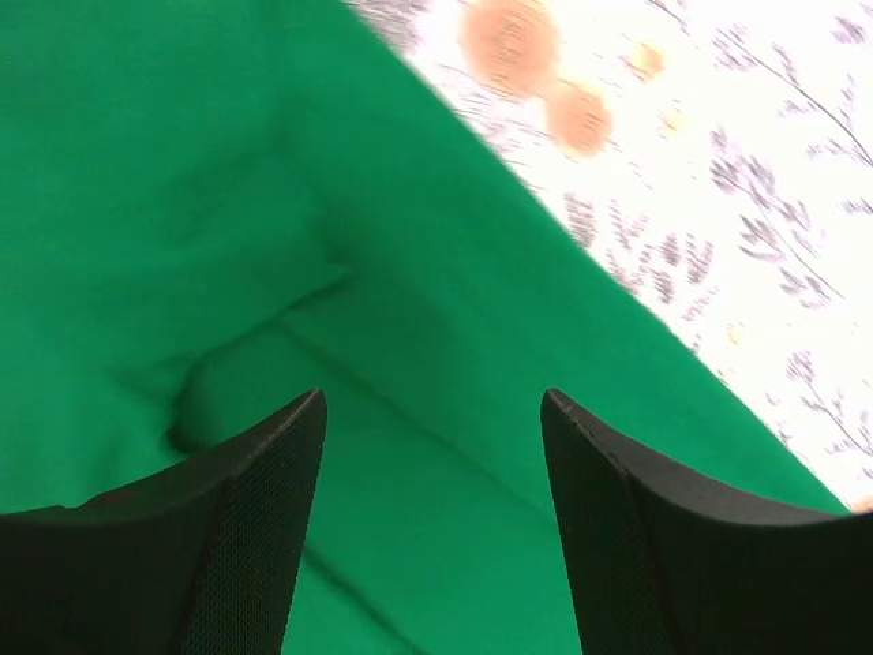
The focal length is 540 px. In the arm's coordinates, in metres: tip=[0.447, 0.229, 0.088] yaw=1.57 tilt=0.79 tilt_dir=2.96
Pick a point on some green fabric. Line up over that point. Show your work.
Green fabric: pixel (250, 217)
Where the gripper would land: (405, 366)
Gap right in the image ≈ -0.057 m
Gap up in the image ≈ 0.056 m
Image right, in the arm's axes = (cos(yaw), sin(yaw)) = (cos(1.57), sin(1.57)) = (0.001, 1.000)
Image up, in the arm's axes = (-sin(yaw), cos(yaw)) = (-1.000, 0.001)
Move = gap right × image right + gap up × image up = -0.057 × (0.001, 1.000) + 0.056 × (-1.000, 0.001) = (-0.056, -0.057) m
Target = tip + move = (0.447, 0.229) + (-0.056, -0.057) = (0.391, 0.172) m
Length of the move = √((-0.056)² + (-0.057)²) = 0.080 m
Lined up already (within 0.02 m)? 0.080 ≥ 0.02, so no
